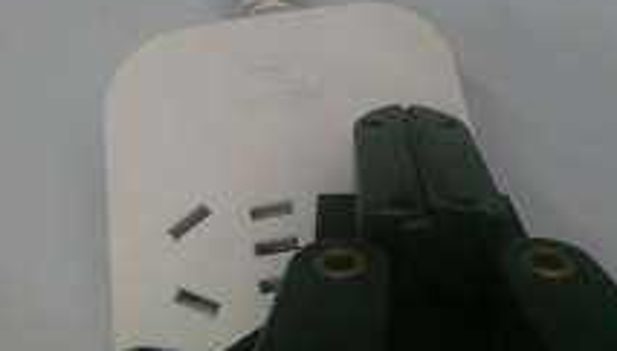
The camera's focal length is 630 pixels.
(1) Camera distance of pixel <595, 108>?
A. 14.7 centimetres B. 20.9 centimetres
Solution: A
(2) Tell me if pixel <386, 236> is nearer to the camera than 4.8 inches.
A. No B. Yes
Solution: B
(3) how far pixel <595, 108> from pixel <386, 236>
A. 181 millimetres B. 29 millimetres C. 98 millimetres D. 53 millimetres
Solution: C
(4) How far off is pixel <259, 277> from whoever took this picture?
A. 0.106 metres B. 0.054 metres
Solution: A
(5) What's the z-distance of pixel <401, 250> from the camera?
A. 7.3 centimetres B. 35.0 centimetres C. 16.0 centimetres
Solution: A
